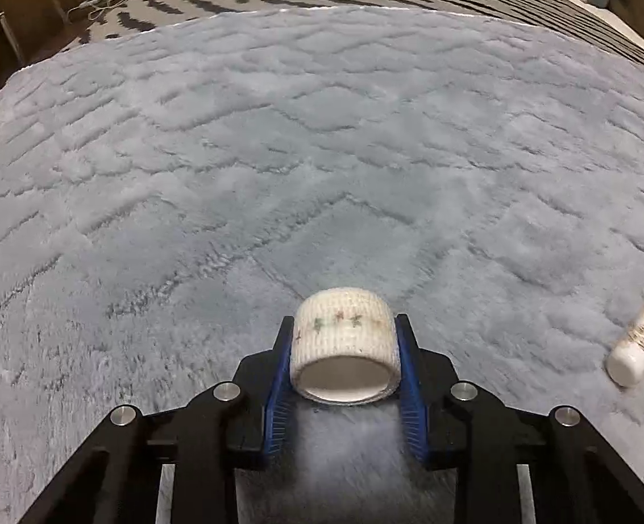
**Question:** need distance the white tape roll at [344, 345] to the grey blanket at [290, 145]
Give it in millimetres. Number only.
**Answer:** 136

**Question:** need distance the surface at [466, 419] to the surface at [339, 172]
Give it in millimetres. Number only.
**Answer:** 139

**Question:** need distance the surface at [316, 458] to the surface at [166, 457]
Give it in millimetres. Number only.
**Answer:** 52

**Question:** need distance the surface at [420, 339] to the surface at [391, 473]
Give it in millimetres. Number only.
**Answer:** 51

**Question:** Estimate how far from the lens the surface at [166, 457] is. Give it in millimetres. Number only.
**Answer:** 67

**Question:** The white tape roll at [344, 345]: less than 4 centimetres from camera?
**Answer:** No

